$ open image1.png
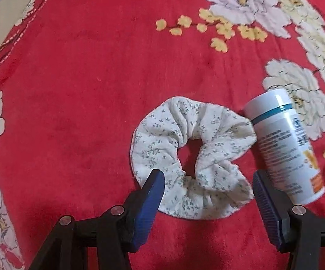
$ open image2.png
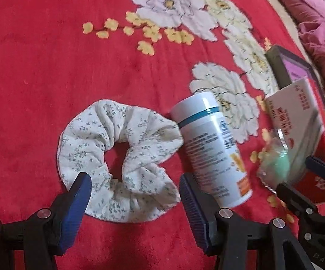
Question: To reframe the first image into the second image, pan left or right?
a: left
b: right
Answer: b: right

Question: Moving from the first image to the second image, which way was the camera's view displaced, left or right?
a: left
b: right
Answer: b: right

